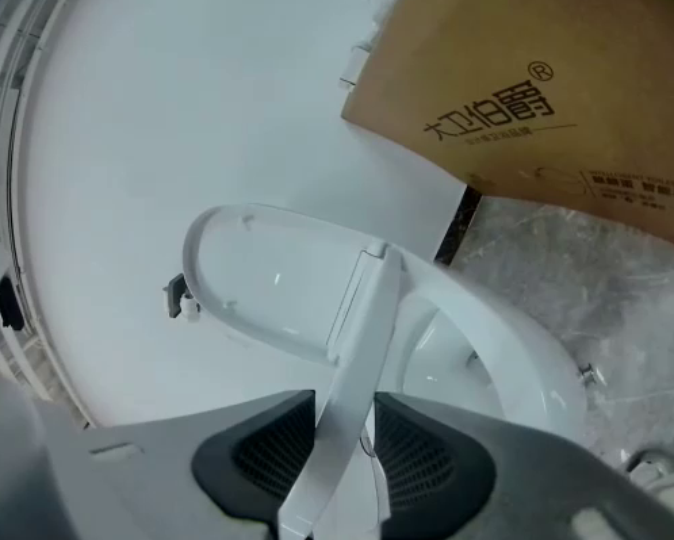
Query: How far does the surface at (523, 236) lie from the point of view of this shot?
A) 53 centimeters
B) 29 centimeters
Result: A)
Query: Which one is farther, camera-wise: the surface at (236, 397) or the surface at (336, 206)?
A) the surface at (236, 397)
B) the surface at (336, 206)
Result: A)
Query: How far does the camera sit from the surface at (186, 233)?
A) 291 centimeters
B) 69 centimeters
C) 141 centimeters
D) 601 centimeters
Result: B)
